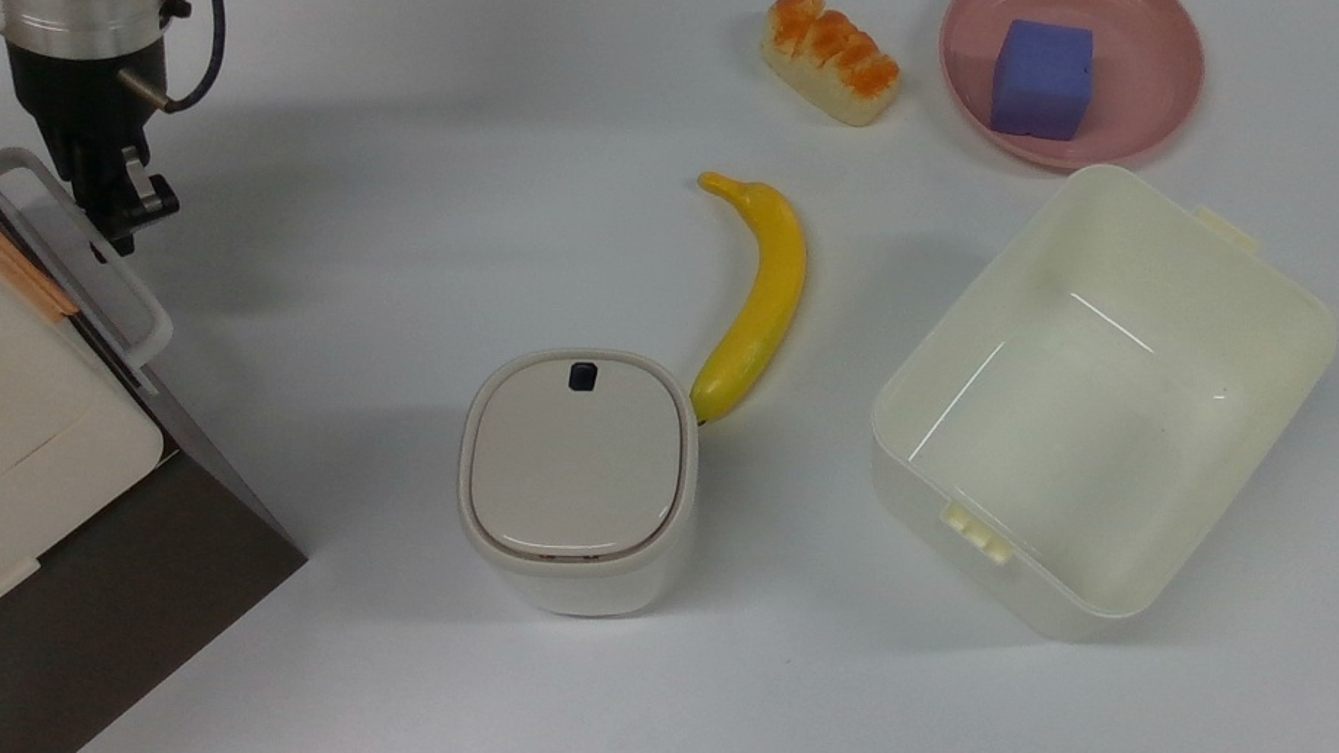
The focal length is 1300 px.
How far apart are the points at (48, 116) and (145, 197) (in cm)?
6.3
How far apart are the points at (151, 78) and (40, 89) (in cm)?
5.2
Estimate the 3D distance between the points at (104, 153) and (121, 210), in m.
0.033
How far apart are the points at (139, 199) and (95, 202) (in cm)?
5.1
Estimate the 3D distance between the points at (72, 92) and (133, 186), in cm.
6.5
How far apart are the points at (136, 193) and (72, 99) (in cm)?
6.4
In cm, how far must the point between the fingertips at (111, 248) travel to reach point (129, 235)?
2.6
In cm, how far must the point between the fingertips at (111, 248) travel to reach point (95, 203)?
6.3
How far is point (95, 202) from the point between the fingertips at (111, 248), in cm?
6.3
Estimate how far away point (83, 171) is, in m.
0.716
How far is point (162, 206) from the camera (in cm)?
71.6
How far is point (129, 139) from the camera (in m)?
0.696
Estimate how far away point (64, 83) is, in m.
0.657
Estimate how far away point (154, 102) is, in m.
0.698
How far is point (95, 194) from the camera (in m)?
0.735
